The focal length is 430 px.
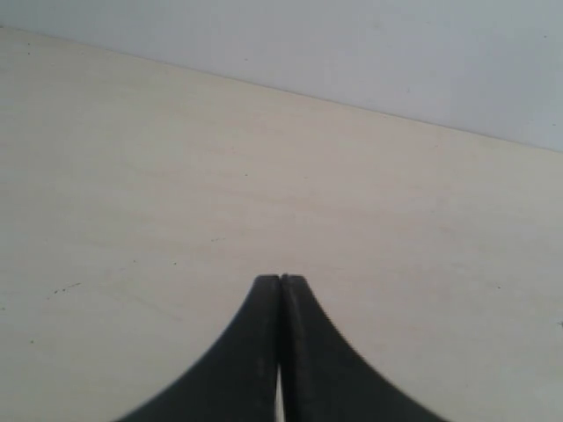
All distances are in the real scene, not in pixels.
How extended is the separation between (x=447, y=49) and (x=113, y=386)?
594 mm

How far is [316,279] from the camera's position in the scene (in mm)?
367

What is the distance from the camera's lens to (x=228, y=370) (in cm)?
7.2

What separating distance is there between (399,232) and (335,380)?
15.47 inches

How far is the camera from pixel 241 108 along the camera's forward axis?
1.940 ft

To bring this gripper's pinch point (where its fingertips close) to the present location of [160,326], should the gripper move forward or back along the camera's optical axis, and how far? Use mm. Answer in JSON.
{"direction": "forward", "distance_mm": 181}

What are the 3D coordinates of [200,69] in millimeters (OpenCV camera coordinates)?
(-121, -186, 658)

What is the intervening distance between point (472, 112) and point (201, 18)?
1.430ft

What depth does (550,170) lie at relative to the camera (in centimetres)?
64.7

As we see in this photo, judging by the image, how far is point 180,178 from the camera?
438mm

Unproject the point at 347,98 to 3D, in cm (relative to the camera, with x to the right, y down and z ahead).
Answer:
(10.5, -14.7, 67.9)

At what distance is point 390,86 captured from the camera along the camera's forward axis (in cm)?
66.5

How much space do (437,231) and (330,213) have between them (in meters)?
0.118

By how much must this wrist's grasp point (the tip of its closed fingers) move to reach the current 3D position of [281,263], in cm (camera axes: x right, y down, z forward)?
(-0.1, 3.0, 25.4)

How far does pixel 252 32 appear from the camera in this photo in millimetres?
621

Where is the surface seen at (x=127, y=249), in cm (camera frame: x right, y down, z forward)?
(-12.2, 4.6, 34.9)

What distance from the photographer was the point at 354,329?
1.096 feet

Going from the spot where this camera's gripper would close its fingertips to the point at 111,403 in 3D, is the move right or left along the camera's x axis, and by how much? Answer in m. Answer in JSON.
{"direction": "left", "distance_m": 0.100}

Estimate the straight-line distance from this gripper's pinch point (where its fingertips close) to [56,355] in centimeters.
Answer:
21.7

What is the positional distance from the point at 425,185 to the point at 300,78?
0.841 ft

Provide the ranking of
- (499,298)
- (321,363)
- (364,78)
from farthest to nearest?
(364,78), (499,298), (321,363)

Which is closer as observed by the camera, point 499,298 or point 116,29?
point 499,298

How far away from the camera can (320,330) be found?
0.284 ft

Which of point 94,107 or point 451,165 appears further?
point 451,165

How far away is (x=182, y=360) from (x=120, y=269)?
0.295 ft

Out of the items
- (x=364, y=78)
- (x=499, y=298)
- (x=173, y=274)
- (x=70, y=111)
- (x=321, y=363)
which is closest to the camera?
(x=321, y=363)
